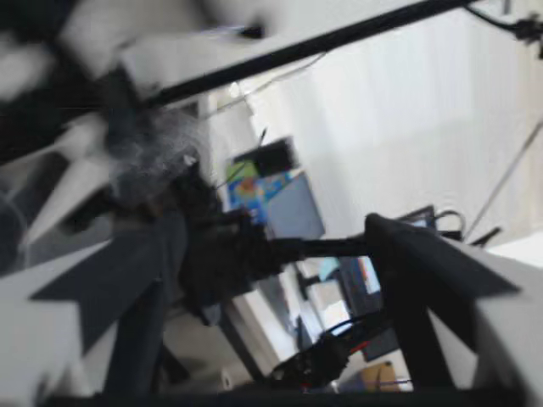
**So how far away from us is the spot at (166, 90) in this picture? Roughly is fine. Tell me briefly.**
The spot at (166, 90) lies at roughly 77cm from the camera.

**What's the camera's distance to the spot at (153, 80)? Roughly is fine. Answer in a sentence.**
Looking through the camera, the spot at (153, 80) is about 77cm away.

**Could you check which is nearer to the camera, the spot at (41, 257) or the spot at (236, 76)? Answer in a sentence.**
From the camera's viewpoint, the closer of the spot at (41, 257) and the spot at (236, 76) is the spot at (41, 257).

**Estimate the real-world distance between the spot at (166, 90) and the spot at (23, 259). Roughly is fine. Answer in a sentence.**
The Euclidean distance from the spot at (166, 90) to the spot at (23, 259) measures 45cm.

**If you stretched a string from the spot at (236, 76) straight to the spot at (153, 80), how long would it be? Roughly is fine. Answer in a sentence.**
The distance from the spot at (236, 76) to the spot at (153, 80) is 12cm.

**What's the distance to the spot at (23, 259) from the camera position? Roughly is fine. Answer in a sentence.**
Along the camera's viewing axis, the spot at (23, 259) is 36cm out.

